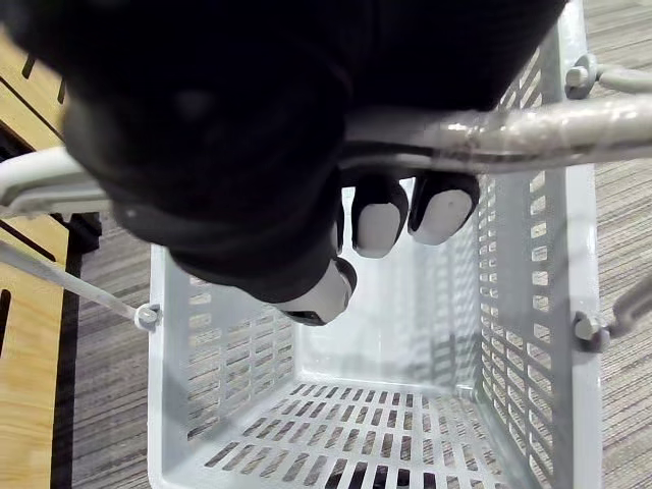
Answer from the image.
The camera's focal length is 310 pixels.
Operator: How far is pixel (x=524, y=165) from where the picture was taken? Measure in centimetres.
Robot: Depth: 6.6 cm.
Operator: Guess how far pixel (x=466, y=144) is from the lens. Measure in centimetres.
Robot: Approximately 6.5 cm.
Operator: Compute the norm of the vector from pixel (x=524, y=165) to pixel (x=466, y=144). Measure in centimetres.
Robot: Around 1.4 cm, point to point.
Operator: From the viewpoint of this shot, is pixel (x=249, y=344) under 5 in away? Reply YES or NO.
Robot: NO
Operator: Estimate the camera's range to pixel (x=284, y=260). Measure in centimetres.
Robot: 7.0 cm, roughly.
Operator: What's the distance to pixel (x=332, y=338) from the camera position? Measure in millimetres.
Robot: Looks like 375 mm.
